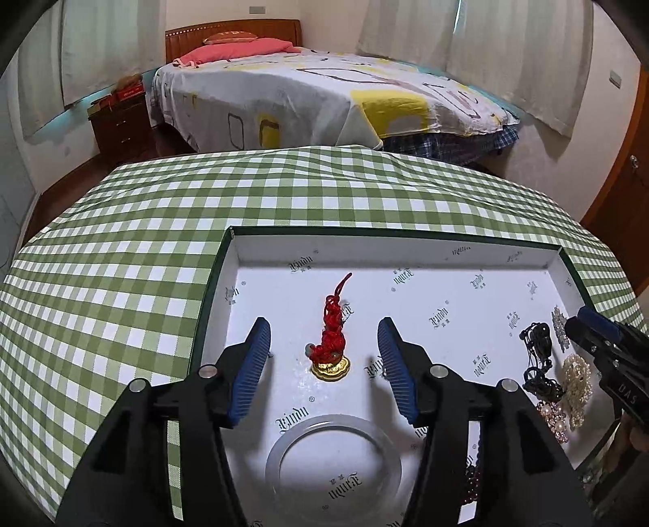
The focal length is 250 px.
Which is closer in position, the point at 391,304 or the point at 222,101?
the point at 391,304

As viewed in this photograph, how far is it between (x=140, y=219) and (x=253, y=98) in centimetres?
43.8

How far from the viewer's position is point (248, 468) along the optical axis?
93 mm

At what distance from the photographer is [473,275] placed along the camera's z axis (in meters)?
0.189

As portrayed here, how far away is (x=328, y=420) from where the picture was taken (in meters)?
0.110

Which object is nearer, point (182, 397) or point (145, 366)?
point (182, 397)

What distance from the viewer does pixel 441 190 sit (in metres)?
0.256

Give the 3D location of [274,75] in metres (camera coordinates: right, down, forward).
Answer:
(-0.106, -0.390, 0.411)

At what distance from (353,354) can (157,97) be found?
2118 mm

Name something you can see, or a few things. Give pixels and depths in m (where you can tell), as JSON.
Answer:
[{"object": "black corded pendant", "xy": [537, 356]}, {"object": "tray", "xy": [405, 247], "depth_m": 0.177}, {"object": "pale bangle", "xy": [334, 458]}, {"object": "red knotted charm", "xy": [333, 328], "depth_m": 0.144}]

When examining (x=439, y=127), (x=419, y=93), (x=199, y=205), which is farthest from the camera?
(x=439, y=127)

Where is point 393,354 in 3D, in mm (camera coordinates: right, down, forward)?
(28, 38, 94)

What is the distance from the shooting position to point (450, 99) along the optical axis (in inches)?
26.00

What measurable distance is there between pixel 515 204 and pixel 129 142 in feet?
6.951

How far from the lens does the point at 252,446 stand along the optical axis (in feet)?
0.334

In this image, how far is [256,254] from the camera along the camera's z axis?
17.4 cm

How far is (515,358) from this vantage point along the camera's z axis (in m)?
0.140

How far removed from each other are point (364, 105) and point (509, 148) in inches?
57.66
